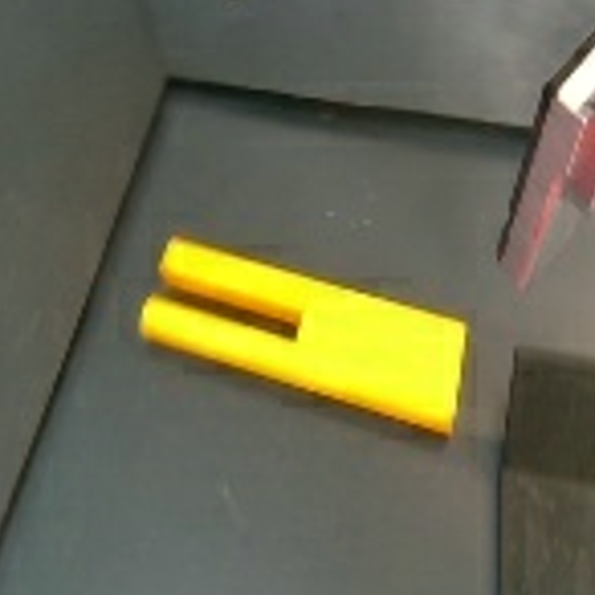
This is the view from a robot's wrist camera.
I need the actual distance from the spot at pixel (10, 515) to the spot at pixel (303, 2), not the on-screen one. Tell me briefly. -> roughly 0.244 metres
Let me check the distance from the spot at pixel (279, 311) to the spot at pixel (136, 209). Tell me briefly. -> Around 0.100 metres.
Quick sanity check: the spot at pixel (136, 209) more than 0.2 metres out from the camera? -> Yep
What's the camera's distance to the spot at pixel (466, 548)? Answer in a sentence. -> The depth is 0.269 metres.
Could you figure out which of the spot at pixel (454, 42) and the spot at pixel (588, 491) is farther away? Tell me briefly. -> The spot at pixel (454, 42), I'd say.
